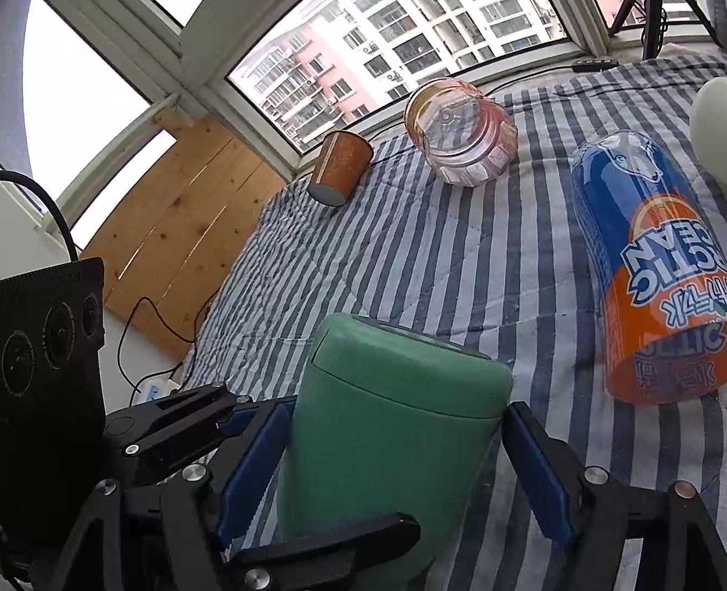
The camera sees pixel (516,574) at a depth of 9 centimetres.
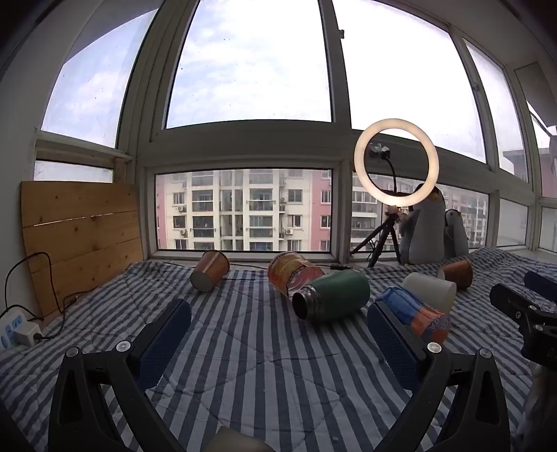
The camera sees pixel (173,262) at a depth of 67 centimetres.
